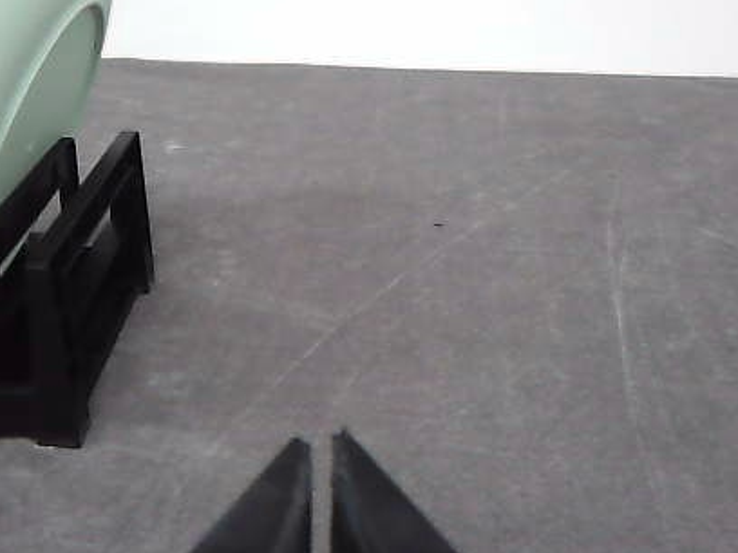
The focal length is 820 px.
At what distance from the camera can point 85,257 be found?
12.40 inches

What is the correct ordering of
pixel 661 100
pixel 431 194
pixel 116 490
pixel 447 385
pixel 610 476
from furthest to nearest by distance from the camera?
pixel 661 100
pixel 431 194
pixel 447 385
pixel 610 476
pixel 116 490

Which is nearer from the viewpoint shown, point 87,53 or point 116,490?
point 116,490

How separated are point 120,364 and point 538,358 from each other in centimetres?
17.8

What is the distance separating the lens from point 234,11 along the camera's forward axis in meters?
0.671

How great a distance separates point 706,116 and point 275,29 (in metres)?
0.344

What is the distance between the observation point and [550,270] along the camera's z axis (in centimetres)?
42.5

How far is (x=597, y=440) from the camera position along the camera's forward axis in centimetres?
31.8

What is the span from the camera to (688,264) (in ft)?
1.429

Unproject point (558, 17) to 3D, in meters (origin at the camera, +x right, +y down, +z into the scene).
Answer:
(0.154, -0.212, 0.678)

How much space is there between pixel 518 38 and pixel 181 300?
426 mm

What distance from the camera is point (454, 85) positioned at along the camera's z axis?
2.201 ft

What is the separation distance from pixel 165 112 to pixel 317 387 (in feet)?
1.081

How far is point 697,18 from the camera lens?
2.232 ft

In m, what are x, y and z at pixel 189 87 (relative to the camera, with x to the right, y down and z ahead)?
(-0.142, -0.150, 0.638)

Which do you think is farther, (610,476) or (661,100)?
(661,100)

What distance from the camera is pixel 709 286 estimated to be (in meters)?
0.418

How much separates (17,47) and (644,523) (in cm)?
25.1

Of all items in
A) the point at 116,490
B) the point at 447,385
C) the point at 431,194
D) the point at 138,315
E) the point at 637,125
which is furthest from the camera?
the point at 637,125

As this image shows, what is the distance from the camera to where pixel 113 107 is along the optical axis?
1.950 ft

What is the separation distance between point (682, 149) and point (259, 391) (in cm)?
37.9

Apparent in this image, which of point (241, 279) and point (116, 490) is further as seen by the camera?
point (241, 279)

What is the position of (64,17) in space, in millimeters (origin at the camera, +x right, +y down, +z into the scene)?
(-97, -83, 257)
